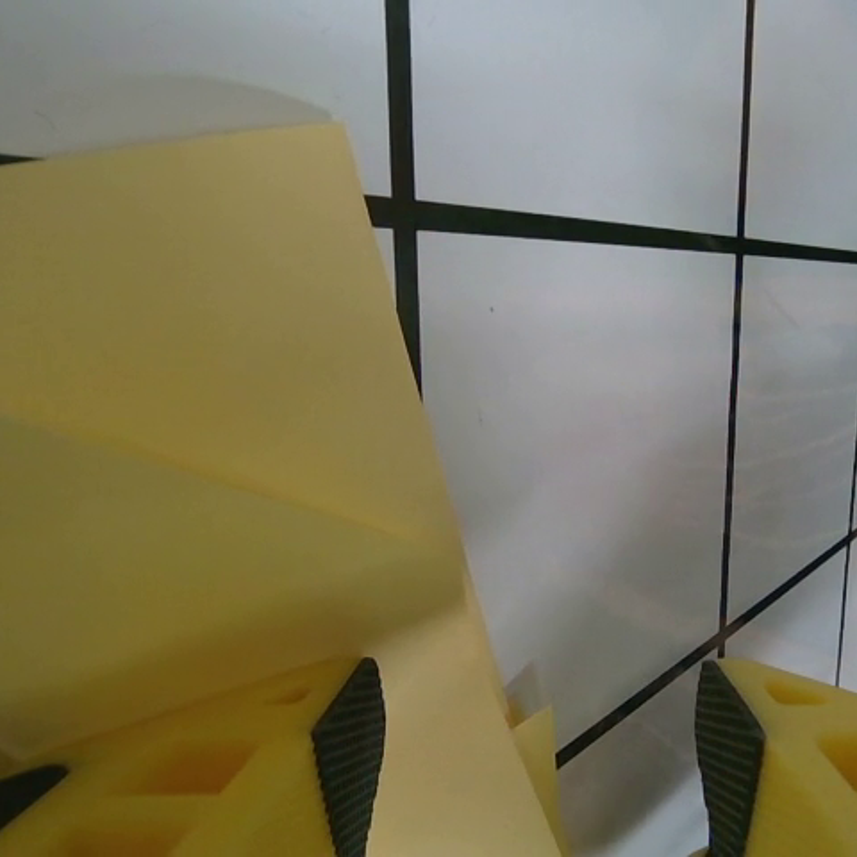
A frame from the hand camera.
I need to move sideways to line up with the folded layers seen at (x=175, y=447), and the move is 40 mm to the left.
